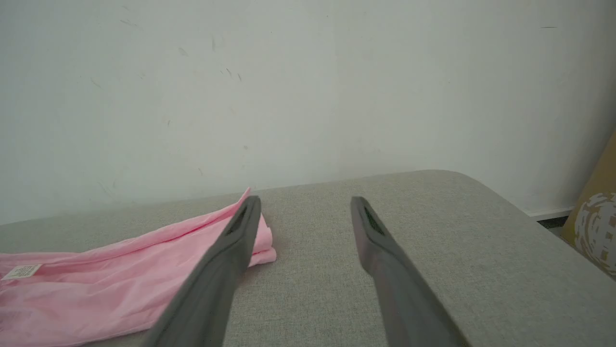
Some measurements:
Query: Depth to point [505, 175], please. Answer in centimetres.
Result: approx. 64.4 centimetres
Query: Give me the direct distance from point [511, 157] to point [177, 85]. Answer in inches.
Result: approx. 33.0 inches
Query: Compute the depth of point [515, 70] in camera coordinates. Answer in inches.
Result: approx. 20.8 inches
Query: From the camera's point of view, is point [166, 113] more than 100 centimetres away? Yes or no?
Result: no
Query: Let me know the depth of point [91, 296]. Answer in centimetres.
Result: approx. 24.2 centimetres
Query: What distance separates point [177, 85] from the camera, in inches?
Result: approx. 19.0 inches
